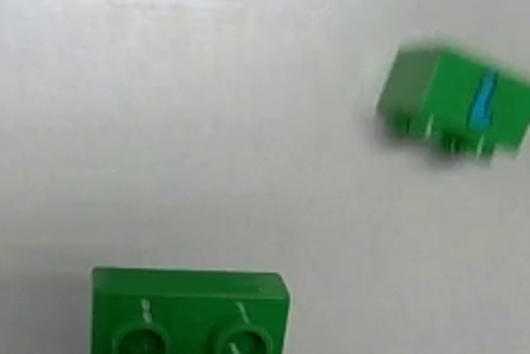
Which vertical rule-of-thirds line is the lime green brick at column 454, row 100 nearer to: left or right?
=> right
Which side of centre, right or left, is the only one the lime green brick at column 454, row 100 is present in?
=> right
